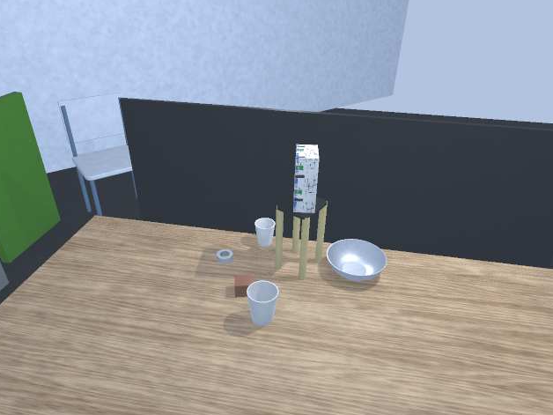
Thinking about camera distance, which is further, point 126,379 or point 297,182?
point 297,182

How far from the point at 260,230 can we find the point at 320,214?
0.237m

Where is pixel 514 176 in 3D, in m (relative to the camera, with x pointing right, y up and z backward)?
(0.909, 0.118, -1.527)

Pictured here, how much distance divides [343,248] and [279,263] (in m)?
0.227

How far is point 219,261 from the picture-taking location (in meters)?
1.306

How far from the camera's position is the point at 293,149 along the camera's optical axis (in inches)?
64.01

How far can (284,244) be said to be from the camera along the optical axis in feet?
4.605

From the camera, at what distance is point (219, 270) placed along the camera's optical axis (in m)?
1.278

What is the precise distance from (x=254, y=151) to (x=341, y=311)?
79.5 cm

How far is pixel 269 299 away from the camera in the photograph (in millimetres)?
1105

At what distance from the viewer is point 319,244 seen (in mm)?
1278

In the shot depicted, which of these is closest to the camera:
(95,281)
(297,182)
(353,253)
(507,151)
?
(297,182)

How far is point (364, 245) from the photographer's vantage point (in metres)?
1.333

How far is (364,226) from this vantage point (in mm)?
1752

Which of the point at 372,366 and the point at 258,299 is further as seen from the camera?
the point at 258,299

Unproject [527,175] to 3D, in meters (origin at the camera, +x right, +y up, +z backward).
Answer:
(0.950, 0.120, -1.518)

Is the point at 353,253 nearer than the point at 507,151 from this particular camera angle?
Yes

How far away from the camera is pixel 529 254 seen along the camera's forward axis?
5.519 ft

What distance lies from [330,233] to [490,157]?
70.6cm

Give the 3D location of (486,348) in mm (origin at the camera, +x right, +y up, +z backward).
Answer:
(543, -364, -1033)

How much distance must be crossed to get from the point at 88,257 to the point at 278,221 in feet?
2.133

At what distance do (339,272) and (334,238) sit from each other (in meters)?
0.607

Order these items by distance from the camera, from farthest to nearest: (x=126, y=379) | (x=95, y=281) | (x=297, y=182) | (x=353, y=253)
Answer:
(x=353, y=253) → (x=95, y=281) → (x=297, y=182) → (x=126, y=379)
